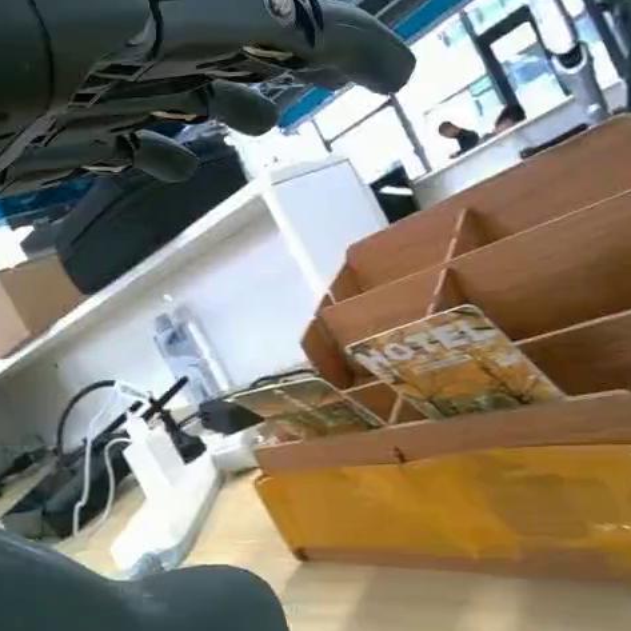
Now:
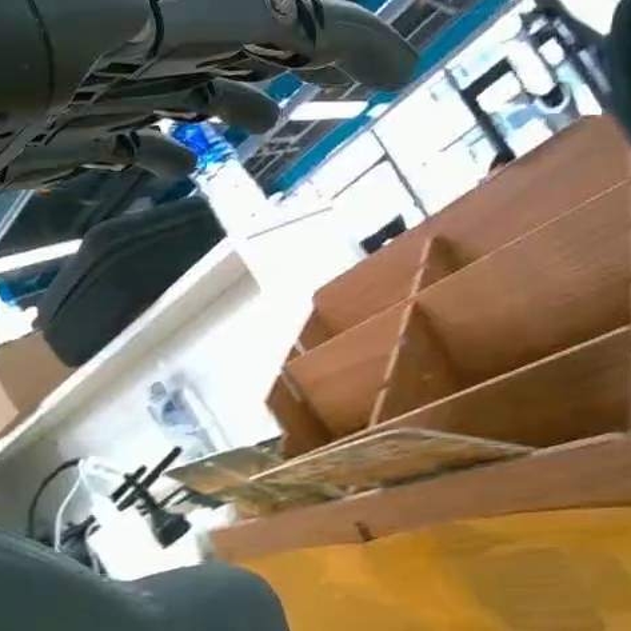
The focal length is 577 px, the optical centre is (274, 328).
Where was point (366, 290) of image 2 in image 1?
[398, 250]
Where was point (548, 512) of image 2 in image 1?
[561, 446]
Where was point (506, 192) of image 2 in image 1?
[538, 176]
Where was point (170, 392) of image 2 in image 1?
[175, 325]
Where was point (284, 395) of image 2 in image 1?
[317, 338]
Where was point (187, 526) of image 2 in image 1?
[203, 447]
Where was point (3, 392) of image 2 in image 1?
[15, 314]
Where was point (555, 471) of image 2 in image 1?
[571, 415]
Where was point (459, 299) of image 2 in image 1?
[491, 269]
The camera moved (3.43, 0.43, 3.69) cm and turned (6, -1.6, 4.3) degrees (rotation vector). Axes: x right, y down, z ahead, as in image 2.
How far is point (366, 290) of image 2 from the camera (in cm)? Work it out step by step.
Match in image 1: (398, 250)
Lens distortion: small
Without the rotation = (398, 250) rotated by (-6, 1.6, -4.3) degrees = (410, 301)
Shift in x = 410 - 366 = 44 px
Pixels from centre = 410 - 274 = 136 px
Depth = (focal length · move right - pixels from centre · move ahead) / shift = (577 · 3.43 - 136 · 3.69) / 44 = (1979.11 - 501.84) / 44 = 1477.27 / 44 = 33.6 cm
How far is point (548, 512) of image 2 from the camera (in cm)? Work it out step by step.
Match in image 1: (561, 446)
Lens distortion: small
Without the rotation = (561, 446) rotated by (-6, 1.6, -4.3) degrees = (600, 489)
Shift in x = 600 - 548 = 52 px
Pixels from centre = 600 - 274 = 326 px
Depth = (focal length · move right - pixels from centre · move ahead) / shift = (577 · 3.43 - 326 · 3.69) / 52 = (1979.11 - 1202.94) / 52 = 776.17 / 52 = 14.9 cm
